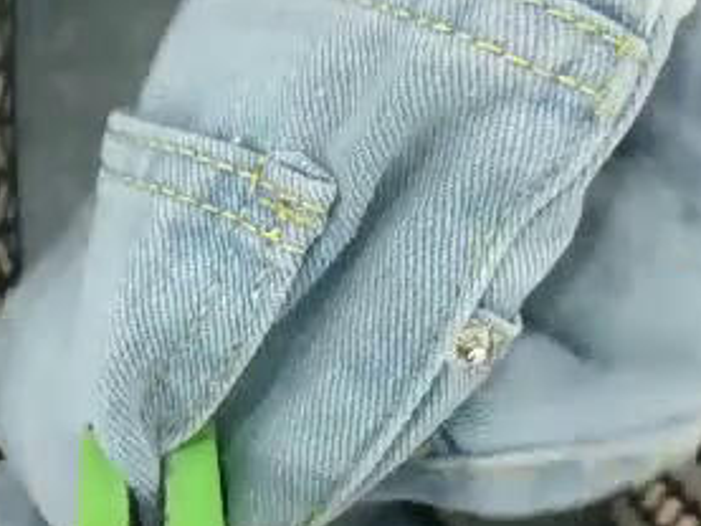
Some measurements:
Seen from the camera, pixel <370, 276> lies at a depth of 13.0 centimetres.
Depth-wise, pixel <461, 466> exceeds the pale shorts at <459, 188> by 2.9 centimetres.
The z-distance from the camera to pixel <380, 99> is 12.3 centimetres.
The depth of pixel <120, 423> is 12.7 centimetres.
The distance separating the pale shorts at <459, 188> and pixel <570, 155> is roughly 1.6 centimetres.
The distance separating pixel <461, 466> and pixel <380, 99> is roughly 6.7 centimetres.
